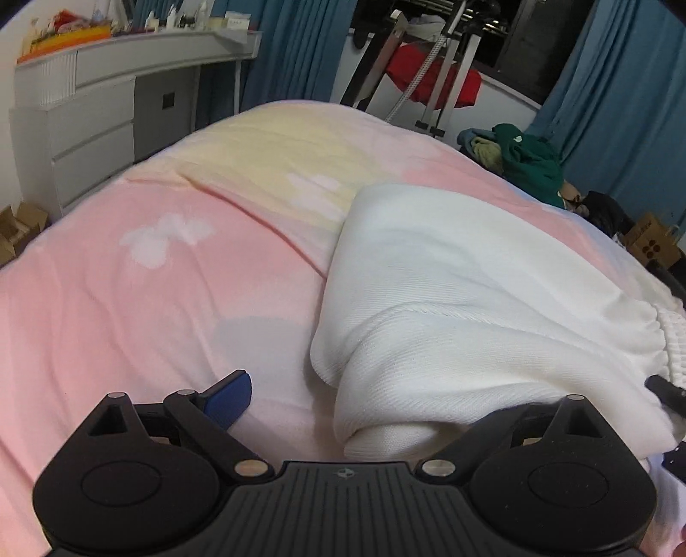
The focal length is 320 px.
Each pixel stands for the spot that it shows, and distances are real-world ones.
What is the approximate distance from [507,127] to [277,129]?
1282 millimetres

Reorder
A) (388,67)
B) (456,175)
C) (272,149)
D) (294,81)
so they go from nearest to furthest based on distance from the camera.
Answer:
1. (272,149)
2. (456,175)
3. (388,67)
4. (294,81)

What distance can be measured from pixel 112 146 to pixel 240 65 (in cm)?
99.2

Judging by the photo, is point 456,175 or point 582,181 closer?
point 456,175

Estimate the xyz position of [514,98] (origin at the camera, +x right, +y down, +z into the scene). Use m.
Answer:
(0.898, -1.064, 1.280)

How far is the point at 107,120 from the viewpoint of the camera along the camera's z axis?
75.0 cm

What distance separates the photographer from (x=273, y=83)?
1565mm

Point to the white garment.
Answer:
[463,300]

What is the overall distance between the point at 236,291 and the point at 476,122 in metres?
1.734

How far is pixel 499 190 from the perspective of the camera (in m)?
0.511

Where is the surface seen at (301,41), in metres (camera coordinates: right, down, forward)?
(-0.255, -1.442, 1.354)

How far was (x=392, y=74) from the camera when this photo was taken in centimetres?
110.4

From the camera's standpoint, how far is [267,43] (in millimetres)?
1384

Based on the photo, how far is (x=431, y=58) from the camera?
88.8 centimetres

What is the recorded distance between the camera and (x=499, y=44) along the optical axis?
47.55 inches

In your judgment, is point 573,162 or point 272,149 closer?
point 272,149

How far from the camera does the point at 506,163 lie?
3.648ft

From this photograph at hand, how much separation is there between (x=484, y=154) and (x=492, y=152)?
1.67 inches
